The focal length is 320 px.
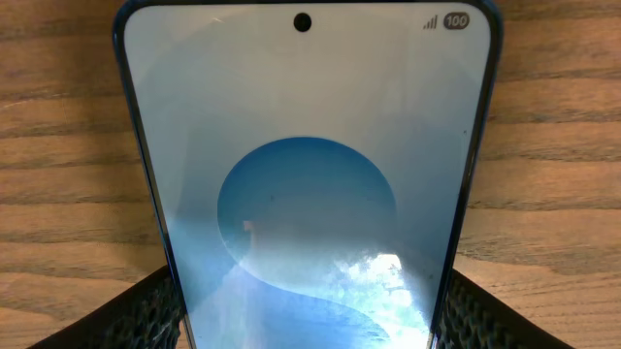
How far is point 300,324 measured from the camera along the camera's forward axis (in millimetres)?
90

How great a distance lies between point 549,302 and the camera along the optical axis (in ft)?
0.324

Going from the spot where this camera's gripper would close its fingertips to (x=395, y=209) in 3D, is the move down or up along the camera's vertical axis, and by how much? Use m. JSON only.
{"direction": "up", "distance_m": 0.025}

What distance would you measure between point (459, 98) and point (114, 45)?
0.074 meters

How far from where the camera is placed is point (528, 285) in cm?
9.6

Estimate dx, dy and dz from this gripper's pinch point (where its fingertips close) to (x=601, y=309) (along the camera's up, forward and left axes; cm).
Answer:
(-0.9, 0.5, -9.3)

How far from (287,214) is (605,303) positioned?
0.106 meters

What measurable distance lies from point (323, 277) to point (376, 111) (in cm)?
4.5

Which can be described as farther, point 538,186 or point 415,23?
point 538,186

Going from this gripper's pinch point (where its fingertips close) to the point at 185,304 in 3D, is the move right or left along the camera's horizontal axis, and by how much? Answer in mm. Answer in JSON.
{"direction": "left", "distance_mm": 35}

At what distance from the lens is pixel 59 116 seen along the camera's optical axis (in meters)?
0.075

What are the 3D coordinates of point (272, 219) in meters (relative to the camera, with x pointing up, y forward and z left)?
(-0.011, 0.077, 0.010)

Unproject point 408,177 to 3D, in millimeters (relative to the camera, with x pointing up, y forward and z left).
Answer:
(-1, 71, -21)

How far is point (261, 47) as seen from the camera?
0.061 m

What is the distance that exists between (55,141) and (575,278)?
0.150 meters

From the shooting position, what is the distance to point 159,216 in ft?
0.258

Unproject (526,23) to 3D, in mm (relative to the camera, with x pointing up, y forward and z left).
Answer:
(32, 66, -45)

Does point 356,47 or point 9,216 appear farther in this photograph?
point 9,216

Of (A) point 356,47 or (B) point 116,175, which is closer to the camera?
(A) point 356,47

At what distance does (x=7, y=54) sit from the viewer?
0.228 ft

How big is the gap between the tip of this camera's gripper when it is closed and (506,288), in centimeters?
6.0

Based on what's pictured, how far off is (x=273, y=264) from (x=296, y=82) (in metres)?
0.046

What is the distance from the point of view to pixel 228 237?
0.261ft

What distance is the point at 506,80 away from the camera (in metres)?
0.071
